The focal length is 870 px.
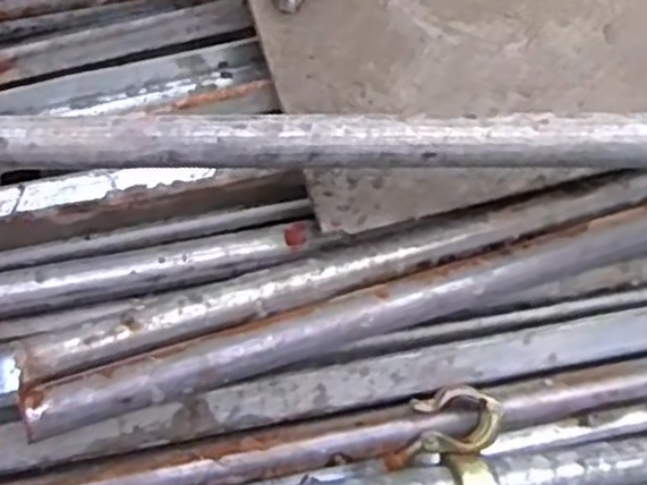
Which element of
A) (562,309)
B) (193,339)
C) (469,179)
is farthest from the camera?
(562,309)

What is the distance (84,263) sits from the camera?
91.1 centimetres

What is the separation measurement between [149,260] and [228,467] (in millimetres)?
228

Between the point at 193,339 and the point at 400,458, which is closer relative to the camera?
the point at 193,339

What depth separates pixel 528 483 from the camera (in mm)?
908

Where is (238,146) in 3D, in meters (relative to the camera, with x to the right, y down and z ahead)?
(-0.076, -0.084, 0.762)

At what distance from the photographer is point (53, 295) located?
2.876ft

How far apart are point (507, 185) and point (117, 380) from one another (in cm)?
43.6

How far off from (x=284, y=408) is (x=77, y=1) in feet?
1.600

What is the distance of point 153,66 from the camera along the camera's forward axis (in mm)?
969

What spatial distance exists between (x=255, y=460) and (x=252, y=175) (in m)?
0.296

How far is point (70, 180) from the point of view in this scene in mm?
887

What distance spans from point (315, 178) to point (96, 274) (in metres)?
0.247

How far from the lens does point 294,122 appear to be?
30.39 inches

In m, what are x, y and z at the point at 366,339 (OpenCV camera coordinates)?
(0.038, 0.096, 0.894)

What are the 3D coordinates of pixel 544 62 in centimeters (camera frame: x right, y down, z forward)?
(21.8, -18.5, 96.5)

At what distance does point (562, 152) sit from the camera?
81.3 cm

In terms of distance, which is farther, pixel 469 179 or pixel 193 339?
pixel 469 179

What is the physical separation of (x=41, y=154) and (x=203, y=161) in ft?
0.475

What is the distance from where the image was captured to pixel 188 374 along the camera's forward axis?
2.632 ft

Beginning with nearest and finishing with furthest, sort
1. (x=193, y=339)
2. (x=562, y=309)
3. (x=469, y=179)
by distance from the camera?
(x=193, y=339)
(x=469, y=179)
(x=562, y=309)

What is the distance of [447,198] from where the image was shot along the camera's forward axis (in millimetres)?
917
